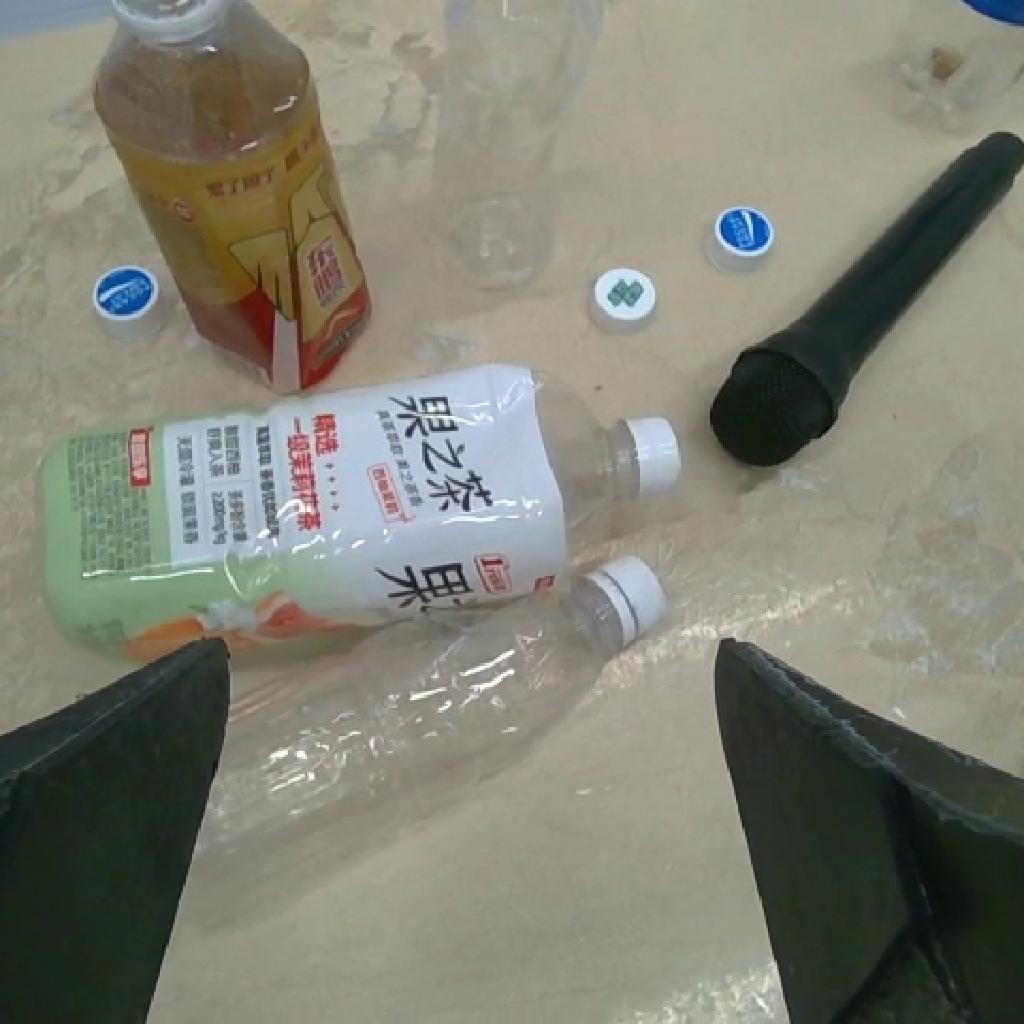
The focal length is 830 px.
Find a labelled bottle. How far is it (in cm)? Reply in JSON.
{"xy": [205, 97], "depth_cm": 23.6}
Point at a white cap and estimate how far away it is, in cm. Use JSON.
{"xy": [626, 581], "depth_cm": 31.5}
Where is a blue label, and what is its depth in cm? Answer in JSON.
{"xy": [124, 293], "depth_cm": 36.8}
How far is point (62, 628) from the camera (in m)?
0.27
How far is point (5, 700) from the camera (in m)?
0.32
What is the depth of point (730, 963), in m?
0.30
